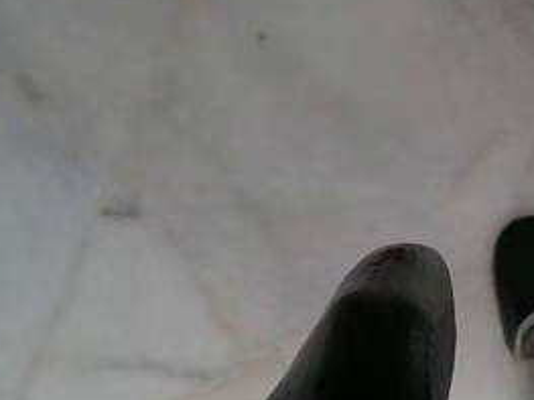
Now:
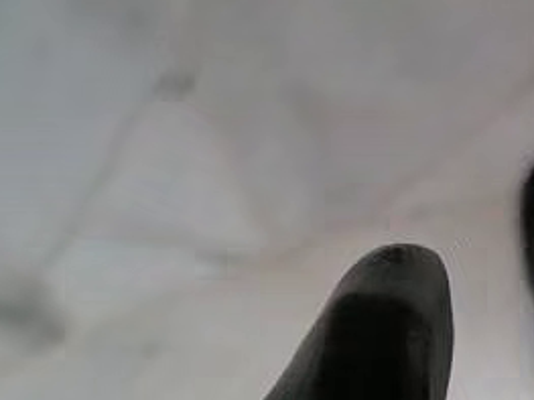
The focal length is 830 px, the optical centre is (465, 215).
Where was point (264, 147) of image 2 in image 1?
[220, 259]
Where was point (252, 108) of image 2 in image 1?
[202, 223]
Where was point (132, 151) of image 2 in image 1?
[87, 282]
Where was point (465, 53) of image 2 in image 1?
[404, 139]
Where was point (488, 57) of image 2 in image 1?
[426, 140]
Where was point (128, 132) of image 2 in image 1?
[80, 264]
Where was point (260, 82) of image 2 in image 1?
[206, 196]
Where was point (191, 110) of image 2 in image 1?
[141, 233]
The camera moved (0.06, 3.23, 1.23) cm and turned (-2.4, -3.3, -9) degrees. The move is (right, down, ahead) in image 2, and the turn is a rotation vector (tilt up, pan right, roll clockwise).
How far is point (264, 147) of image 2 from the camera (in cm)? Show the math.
Match in image 1: (220, 259)
Lens distortion: small
Without the rotation = (220, 259) rotated by (2.4, 3.3, 9) degrees = (270, 189)
Parallax in y = 189 - 147 = 42 px
Pixels from centre = 189 - 215 = -26 px
Depth = (focal length * move down - pixels from centre * move ahead) / parallax = (830 * 3.23 - (-26) * 1.23) / 42 = (2680.9 - (-31.98)) / 42 = 2712.88 / 42 = 64.6 cm
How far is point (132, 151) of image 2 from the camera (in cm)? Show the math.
Match in image 1: (87, 282)
Lens distortion: small
Without the rotation = (87, 282) rotated by (2.4, 3.3, 9) degrees = (141, 191)
Parallax in y = 191 - 151 = 40 px
Pixels from centre = 191 - 215 = -24 px
Depth = (focal length * move down - pixels from centre * move ahead) / parallax = (830 * 3.23 - (-24) * 1.23) / 40 = (2680.9 - (-29.52)) / 40 = 2710.42 / 40 = 67.8 cm
